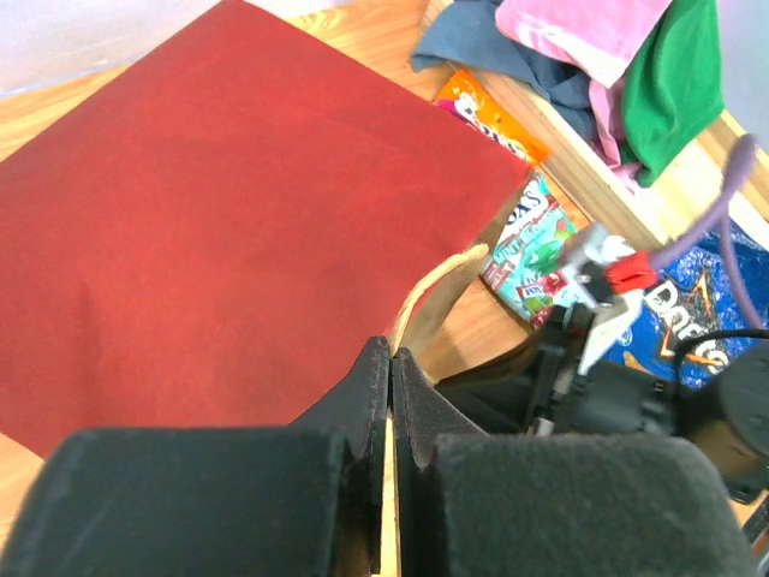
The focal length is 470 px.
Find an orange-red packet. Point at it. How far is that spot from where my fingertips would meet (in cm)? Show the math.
Where the fingertips would meet: pixel (389, 351), depth ≈ 14.9 cm
Orange-red packet: pixel (463, 96), depth ≈ 50.7 cm
Forward = object depth - fingertip depth = 50.7 - 14.9 = 35.8 cm
Right of the fingertips ≈ 7.8 cm
Down from the fingertips ≈ -23.1 cm
Total distance = √(forward² + right² + down²) = √(35.8² + 7.8² + (-23.1)²) = 43.3 cm
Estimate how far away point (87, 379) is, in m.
0.20
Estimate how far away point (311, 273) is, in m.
0.23
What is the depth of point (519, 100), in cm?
50.3
